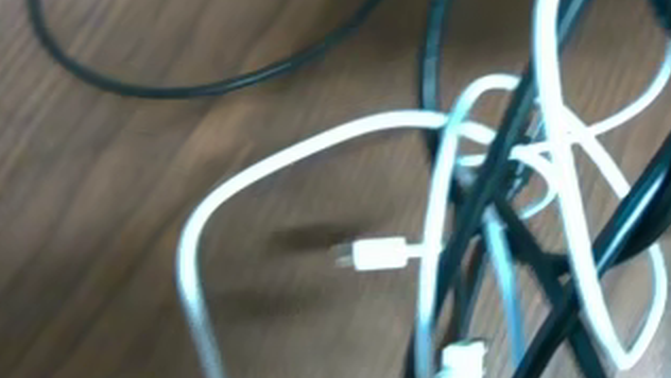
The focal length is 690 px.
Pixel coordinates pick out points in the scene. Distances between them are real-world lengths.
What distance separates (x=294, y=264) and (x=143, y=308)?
0.189 feet

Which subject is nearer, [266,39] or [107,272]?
[107,272]

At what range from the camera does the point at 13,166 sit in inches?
11.68

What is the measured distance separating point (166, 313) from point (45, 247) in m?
0.05

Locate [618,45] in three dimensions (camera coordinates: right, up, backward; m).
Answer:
(0.132, 0.067, -0.305)

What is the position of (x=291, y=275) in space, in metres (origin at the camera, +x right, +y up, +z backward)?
(-0.016, -0.034, -0.278)

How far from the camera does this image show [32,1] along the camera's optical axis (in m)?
0.32

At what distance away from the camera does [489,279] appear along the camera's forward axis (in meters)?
0.27

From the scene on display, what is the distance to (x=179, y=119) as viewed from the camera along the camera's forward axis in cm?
30.0

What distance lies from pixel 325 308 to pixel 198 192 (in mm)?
70

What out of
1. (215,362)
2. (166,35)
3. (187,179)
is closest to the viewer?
(215,362)

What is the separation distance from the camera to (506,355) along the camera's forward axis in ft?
0.86

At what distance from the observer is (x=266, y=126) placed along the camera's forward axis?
11.73 inches

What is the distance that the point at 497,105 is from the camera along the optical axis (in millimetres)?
298

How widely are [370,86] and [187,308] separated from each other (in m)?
0.12

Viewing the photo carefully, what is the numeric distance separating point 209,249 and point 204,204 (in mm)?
18

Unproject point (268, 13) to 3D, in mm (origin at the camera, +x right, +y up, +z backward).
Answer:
(-28, 77, -315)

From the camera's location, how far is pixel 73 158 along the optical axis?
297 mm

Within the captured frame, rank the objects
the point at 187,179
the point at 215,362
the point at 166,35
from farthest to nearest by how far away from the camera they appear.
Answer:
the point at 166,35
the point at 187,179
the point at 215,362

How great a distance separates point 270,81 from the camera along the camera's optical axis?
304 millimetres

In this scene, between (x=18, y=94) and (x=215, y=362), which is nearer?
(x=215, y=362)

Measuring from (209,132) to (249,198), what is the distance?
1.31 inches

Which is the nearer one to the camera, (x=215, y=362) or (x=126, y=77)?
(x=215, y=362)
